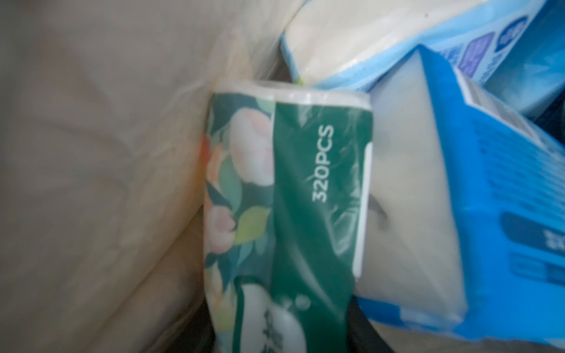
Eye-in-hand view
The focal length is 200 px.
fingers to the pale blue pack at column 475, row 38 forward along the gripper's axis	30 millimeters
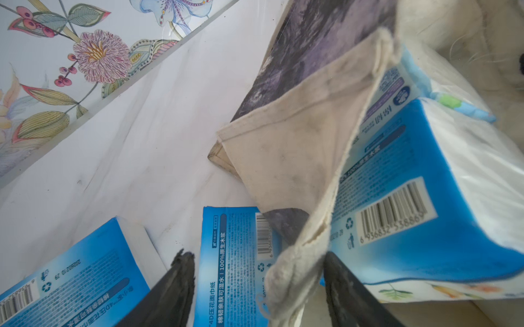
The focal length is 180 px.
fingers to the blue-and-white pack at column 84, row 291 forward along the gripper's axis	40 millimeters
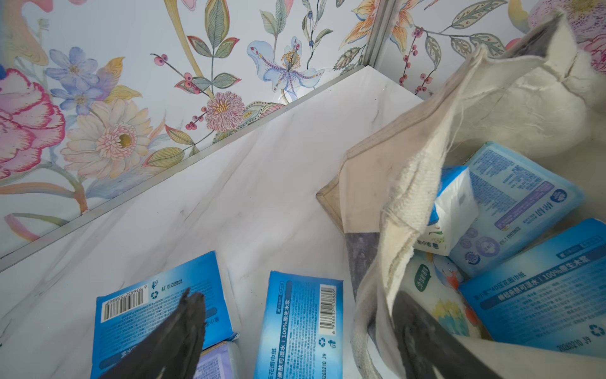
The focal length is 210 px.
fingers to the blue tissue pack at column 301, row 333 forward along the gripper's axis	72 millimeters
